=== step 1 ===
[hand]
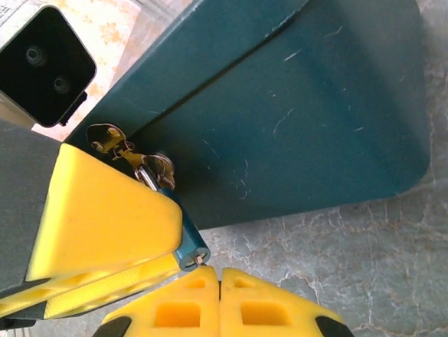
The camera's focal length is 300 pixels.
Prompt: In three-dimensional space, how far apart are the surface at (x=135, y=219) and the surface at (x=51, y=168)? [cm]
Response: 2.5 centimeters

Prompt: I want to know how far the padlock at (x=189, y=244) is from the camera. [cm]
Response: 9.1 centimeters

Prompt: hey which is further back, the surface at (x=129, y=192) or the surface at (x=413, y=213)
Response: the surface at (x=413, y=213)

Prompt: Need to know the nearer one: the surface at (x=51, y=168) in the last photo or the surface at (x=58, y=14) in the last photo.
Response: the surface at (x=51, y=168) in the last photo

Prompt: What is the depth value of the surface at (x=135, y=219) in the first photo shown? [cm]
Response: 8.2 centimeters

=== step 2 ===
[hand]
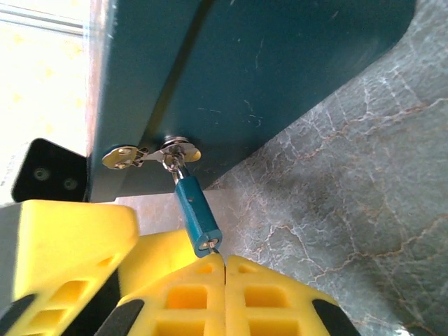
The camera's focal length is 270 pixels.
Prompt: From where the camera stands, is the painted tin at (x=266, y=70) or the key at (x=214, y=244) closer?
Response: the painted tin

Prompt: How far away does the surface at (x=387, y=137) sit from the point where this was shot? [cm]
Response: 7.9 centimeters

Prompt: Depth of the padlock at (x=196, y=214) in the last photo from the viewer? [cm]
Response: 10.4 centimeters

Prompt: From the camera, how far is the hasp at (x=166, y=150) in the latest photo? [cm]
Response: 10.8 centimeters

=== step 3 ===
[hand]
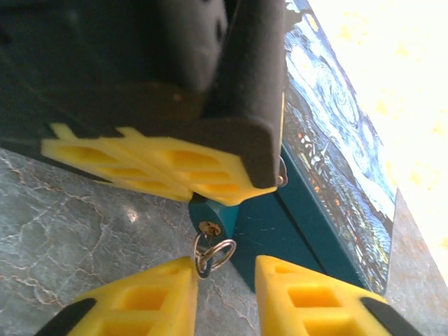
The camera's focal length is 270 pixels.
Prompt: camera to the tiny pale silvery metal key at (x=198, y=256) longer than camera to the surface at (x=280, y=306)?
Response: yes

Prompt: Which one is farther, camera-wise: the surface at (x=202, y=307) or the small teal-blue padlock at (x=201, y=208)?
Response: the surface at (x=202, y=307)

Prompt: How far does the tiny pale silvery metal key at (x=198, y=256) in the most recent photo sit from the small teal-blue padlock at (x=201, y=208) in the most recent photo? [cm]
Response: 1.7 centimeters

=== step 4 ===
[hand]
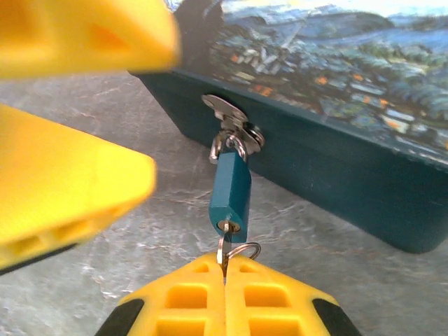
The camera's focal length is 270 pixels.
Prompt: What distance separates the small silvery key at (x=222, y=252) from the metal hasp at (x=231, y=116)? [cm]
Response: 5.3 centimeters

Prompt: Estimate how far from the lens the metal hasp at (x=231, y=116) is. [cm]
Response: 11.0 centimeters

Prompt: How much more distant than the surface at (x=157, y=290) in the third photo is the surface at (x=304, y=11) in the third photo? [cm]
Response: 10.7 centimeters

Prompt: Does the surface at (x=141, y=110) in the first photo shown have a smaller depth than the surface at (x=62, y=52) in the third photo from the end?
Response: yes

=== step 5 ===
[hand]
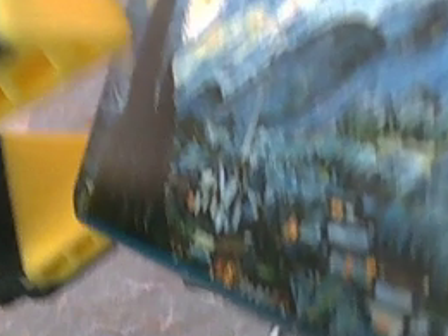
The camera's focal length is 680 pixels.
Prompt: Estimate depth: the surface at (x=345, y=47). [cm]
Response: 10.2 centimeters

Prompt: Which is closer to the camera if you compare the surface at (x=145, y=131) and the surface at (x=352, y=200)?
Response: the surface at (x=352, y=200)

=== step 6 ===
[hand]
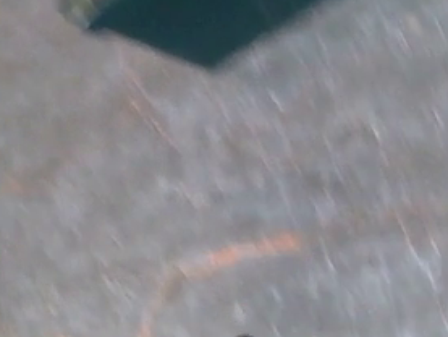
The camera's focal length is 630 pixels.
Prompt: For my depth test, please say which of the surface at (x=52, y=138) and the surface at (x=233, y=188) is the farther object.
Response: the surface at (x=52, y=138)

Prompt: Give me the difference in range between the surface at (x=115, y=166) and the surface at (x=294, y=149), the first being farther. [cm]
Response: 8.6 centimeters

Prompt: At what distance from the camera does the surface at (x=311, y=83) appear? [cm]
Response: 25.7 centimeters

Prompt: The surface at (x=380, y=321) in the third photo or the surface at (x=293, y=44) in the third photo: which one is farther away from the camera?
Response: the surface at (x=293, y=44) in the third photo

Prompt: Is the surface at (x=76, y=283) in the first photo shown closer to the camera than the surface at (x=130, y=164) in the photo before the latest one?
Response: yes

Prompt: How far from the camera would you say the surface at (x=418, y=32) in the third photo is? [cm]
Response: 41.1 centimeters

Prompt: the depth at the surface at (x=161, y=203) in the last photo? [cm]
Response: 31.1 centimeters

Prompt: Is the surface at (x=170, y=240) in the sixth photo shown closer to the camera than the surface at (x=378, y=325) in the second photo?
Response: no

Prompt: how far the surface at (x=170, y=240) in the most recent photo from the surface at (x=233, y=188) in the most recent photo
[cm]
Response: 4.5 centimeters

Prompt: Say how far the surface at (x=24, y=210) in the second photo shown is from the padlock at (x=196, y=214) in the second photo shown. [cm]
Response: 5.9 centimeters

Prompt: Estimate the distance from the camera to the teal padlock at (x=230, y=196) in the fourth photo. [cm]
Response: 9.0 centimeters

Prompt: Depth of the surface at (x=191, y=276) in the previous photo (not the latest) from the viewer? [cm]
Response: 12.5 centimeters

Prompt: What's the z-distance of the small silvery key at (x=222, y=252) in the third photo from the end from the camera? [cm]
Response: 8.8 centimeters

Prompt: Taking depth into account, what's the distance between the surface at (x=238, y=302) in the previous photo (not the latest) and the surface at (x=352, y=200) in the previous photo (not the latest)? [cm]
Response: 2.9 centimeters

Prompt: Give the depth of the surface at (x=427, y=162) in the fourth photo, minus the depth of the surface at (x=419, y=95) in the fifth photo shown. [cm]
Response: -2.0 centimeters

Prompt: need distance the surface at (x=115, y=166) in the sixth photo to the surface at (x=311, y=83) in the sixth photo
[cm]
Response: 13.0 centimeters

